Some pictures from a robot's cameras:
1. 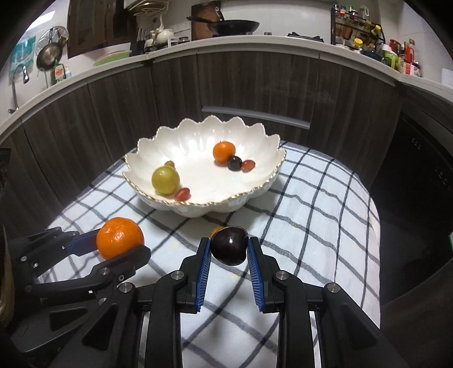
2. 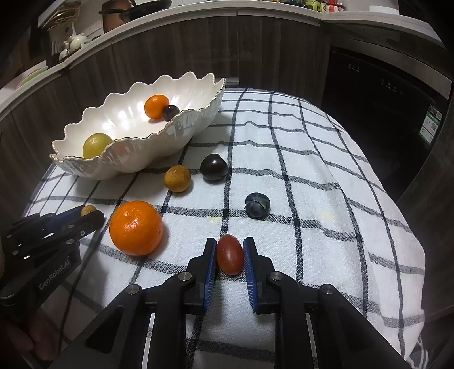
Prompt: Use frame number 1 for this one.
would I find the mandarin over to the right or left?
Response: Left

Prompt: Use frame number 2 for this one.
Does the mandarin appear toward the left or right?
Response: Left

